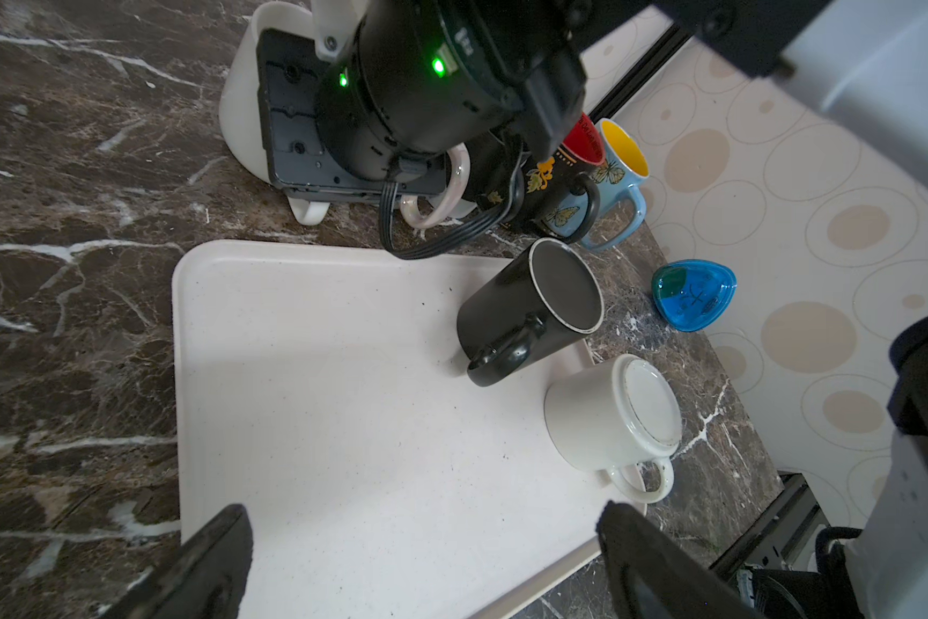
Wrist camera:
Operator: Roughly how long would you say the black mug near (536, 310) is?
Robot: Approximately 12.2 centimetres.
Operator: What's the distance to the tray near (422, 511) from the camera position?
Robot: Its depth is about 25.2 centimetres.
